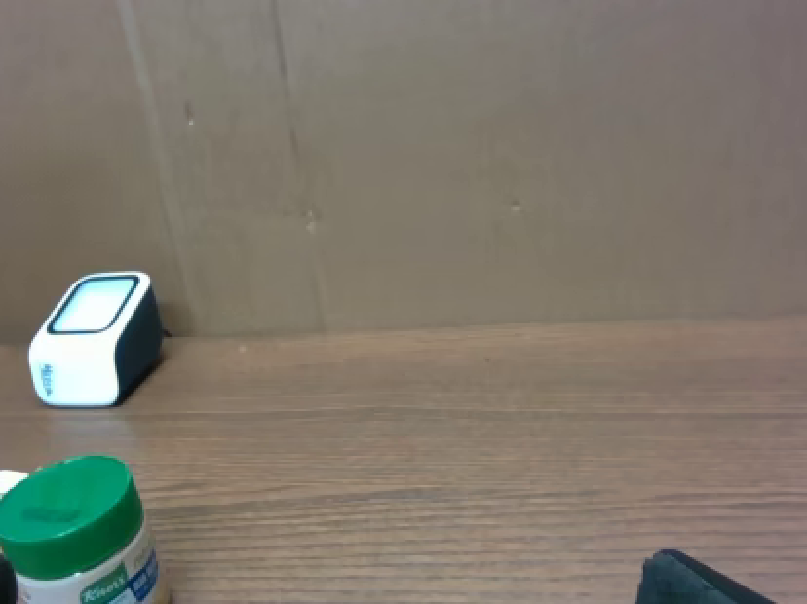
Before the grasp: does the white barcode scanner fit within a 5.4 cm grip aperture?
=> no
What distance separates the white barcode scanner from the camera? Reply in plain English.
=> Approximately 55.6 cm.
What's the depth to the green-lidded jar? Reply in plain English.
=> Maybe 29.0 cm.
